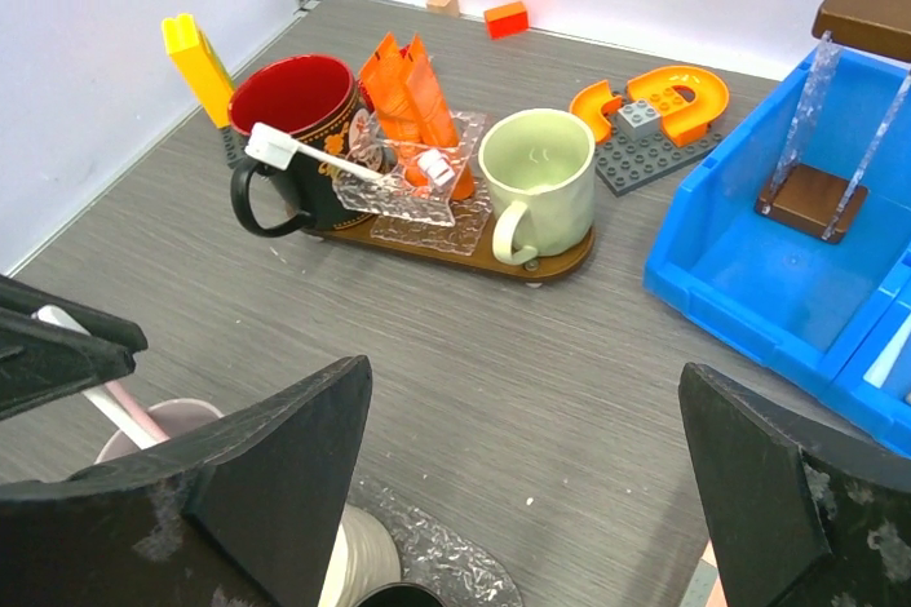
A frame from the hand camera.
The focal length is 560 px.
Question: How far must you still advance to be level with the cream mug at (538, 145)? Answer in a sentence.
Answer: Along the gripper's pointing direction, the cream mug at (538, 145) lies ahead of the fingertips by 31.5 cm.

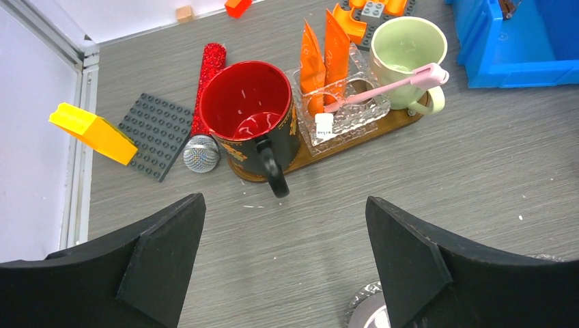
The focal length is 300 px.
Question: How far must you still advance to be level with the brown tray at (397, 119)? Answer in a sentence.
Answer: Along the gripper's pointing direction, the brown tray at (397, 119) lies ahead of the fingertips by 23.0 cm.

